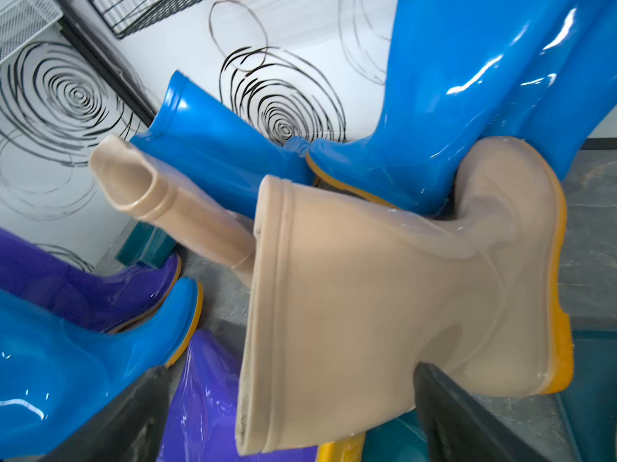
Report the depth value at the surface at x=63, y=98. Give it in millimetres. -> It's roughly 573mm from the lens.
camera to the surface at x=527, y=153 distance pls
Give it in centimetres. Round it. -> Estimated at 27cm.
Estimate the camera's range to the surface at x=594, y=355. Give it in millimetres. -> Looks like 257mm.
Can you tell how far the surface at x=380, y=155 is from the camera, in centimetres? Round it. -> I'd say 36cm.
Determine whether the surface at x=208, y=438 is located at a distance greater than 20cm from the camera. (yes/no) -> yes
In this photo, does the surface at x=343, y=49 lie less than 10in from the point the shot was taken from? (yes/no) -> no
